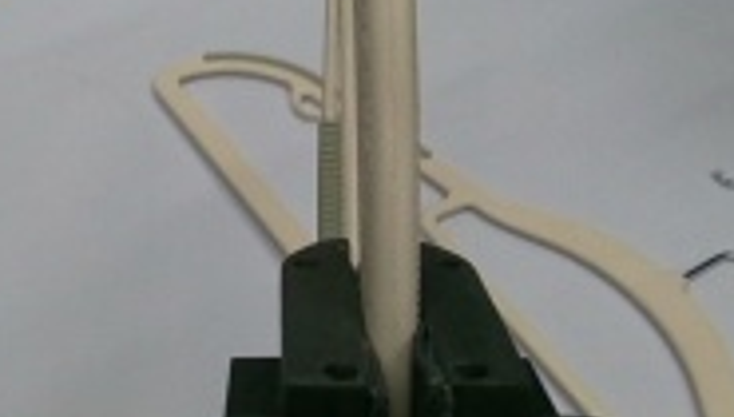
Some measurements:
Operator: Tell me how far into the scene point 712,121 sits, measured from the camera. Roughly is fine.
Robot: 0.42 meters
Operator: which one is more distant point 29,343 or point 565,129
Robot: Point 565,129
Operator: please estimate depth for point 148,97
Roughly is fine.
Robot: 0.39 meters
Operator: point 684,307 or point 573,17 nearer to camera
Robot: Point 684,307
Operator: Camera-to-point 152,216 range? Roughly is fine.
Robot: 0.34 meters
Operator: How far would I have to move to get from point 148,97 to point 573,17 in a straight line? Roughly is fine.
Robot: 0.23 meters
